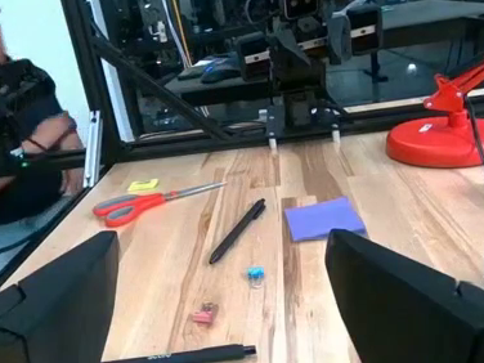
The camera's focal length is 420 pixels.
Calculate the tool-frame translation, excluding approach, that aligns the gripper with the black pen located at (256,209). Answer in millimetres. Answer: 71 mm to the right; 165 mm down
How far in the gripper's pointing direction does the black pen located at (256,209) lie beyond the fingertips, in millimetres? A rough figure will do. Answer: approximately 378 mm
